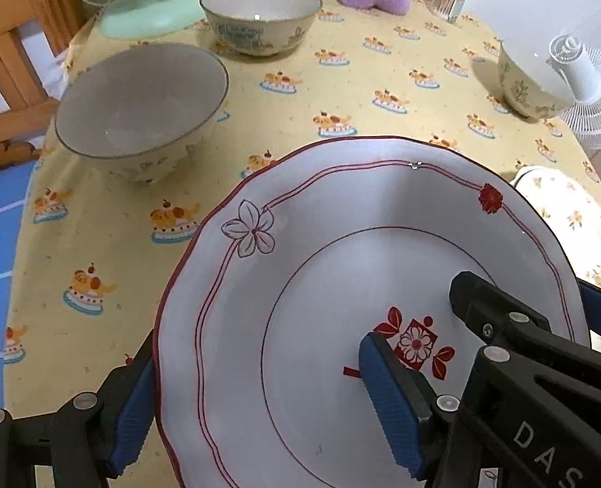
Camera distance of the bowl seen at (140, 119), in cm?
=> Around 22.9 cm.
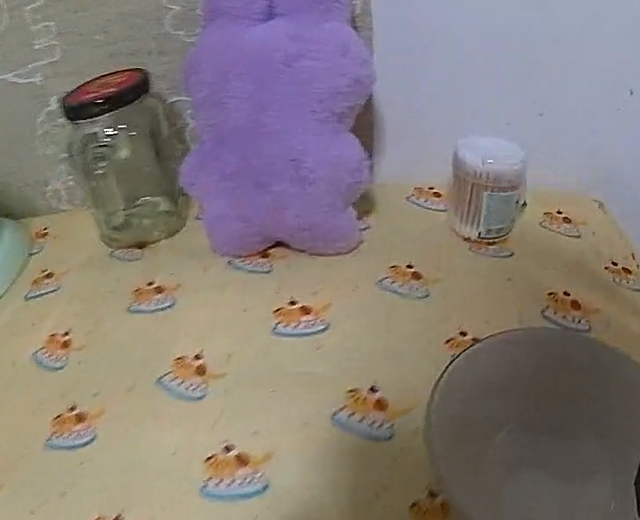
Camera distance of the point at (595, 386), in cm?
=> Around 23.2 cm.
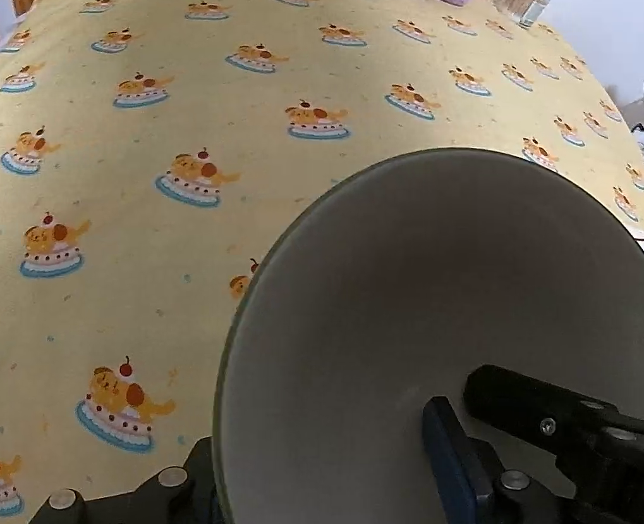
Camera distance of the top bowl seen at (454, 303), in cm?
=> Around 11.4 cm.
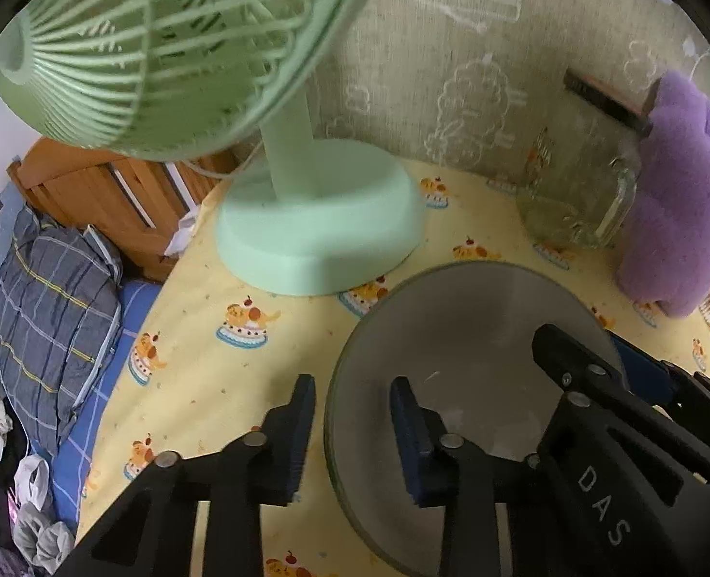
Camera distance of the grey bowl seen at (464, 336), in cm?
=> Around 13.2 cm.
